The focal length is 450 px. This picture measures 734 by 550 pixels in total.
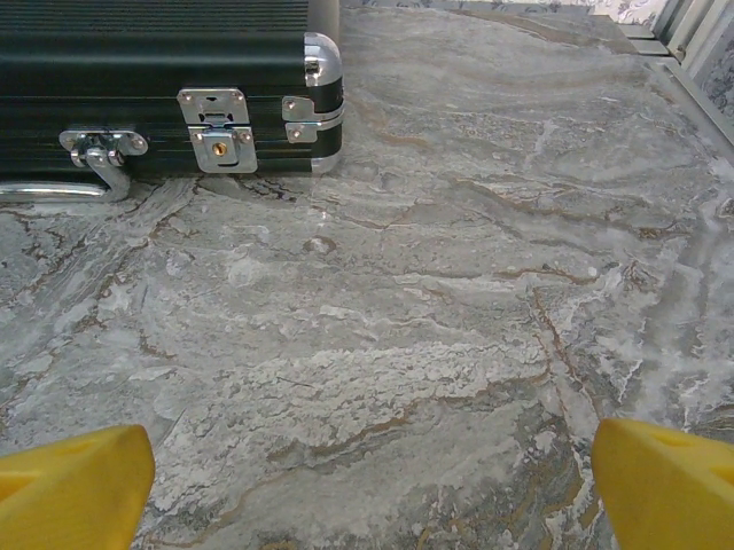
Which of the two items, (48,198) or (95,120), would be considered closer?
(95,120)

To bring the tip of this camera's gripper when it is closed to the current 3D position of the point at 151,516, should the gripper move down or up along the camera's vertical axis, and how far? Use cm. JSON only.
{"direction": "down", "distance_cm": 3.8}

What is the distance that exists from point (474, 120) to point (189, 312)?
0.195 meters

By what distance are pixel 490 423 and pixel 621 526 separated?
0.236ft

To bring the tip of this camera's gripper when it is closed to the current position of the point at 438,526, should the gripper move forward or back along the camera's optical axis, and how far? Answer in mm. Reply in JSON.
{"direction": "forward", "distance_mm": 43}

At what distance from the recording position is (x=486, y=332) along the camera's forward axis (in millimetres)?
179

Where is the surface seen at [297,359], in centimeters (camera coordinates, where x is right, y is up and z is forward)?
(-2.7, -3.2, 16.9)

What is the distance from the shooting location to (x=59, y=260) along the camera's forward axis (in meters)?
0.193

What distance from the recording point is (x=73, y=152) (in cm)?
18.5

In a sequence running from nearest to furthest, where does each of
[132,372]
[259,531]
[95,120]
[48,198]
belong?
[259,531]
[132,372]
[95,120]
[48,198]

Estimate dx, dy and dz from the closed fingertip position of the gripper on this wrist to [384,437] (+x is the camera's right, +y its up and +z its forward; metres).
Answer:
(0.004, -0.020, 0.059)

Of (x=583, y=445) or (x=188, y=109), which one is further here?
(x=188, y=109)

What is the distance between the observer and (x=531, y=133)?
264 mm

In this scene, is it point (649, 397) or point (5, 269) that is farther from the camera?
point (5, 269)

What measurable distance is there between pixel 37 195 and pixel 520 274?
227 millimetres

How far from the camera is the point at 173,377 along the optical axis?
0.533 feet

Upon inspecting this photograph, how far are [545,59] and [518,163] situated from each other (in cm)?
13.0

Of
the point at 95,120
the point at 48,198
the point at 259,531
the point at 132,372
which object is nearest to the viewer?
the point at 259,531

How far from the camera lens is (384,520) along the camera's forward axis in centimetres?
13.7

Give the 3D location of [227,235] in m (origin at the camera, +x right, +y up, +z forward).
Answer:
(-0.065, 0.018, 0.206)

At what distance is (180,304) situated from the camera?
0.182m

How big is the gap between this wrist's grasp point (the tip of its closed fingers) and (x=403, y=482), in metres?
0.060

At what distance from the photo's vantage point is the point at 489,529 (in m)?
0.136

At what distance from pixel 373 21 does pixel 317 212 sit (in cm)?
21.5

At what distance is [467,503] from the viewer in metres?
0.141

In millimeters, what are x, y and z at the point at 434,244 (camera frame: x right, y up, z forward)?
(30, 14, 207)

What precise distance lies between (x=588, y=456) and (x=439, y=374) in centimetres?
5.7
